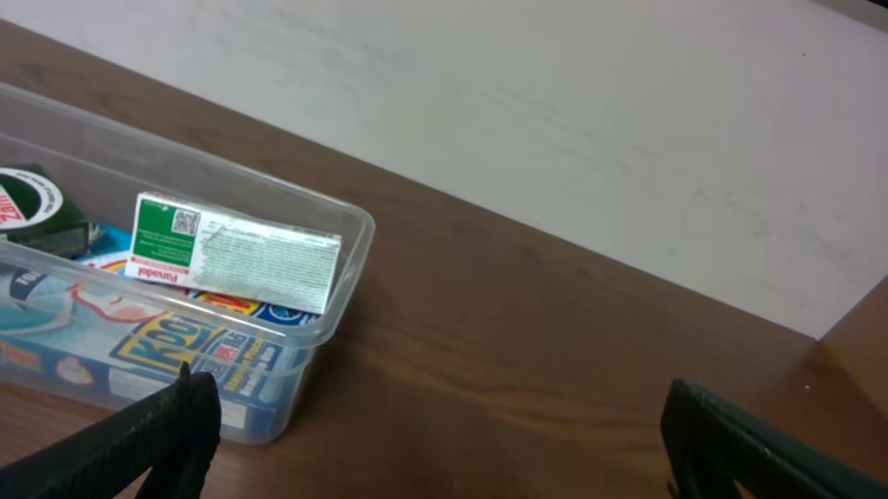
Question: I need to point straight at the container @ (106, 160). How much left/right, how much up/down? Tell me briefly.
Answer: Slide 0.213m to the left and 0.004m up.

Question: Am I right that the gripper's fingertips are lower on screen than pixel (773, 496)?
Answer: No.

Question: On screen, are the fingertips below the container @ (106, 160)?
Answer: Yes.

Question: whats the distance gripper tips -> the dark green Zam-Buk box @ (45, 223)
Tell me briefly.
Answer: Close to 0.267m.

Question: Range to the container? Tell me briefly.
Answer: That's 0.283m.

